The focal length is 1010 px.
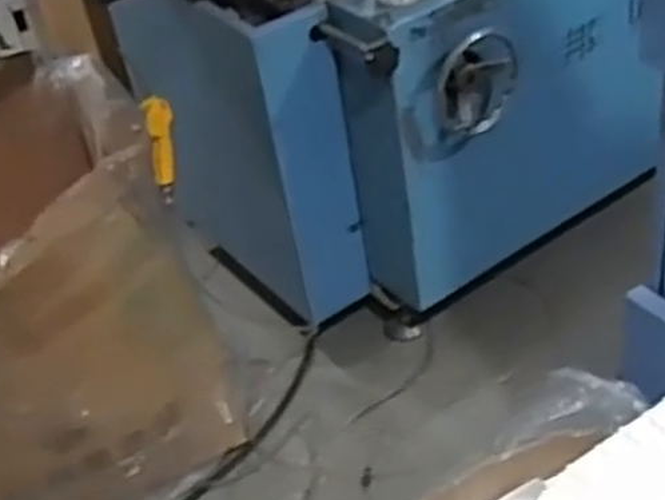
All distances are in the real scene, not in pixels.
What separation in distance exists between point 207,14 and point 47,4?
3.144 feet

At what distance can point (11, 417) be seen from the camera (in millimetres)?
1552

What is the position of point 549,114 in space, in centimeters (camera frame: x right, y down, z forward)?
(41.0, -25.4, 188.9)

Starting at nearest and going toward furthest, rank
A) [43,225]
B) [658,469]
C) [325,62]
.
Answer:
[658,469] < [43,225] < [325,62]

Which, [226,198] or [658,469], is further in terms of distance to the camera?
[226,198]

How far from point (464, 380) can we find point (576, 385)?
0.999m

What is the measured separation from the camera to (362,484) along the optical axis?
72.96 inches

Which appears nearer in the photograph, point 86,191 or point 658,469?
point 658,469

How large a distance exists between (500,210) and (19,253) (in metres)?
0.912

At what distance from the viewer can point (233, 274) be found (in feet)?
7.794

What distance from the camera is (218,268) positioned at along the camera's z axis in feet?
7.923

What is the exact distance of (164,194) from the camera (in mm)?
1705

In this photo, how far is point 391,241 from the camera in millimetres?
1957

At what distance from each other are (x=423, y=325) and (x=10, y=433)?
2.981ft

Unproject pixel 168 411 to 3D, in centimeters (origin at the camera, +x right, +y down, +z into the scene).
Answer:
(-29.2, 29.1, 182.7)

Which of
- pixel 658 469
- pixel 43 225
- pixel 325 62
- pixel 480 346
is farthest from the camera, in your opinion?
pixel 480 346

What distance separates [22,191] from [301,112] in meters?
0.597

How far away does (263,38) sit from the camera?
5.537ft

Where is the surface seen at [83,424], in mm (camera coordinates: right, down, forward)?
(-399, 283, 1648)

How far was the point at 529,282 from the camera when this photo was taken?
2.159 metres

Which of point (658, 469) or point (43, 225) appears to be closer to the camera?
point (658, 469)

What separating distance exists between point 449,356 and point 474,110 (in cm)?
57.6

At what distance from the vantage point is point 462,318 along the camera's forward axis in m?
2.172
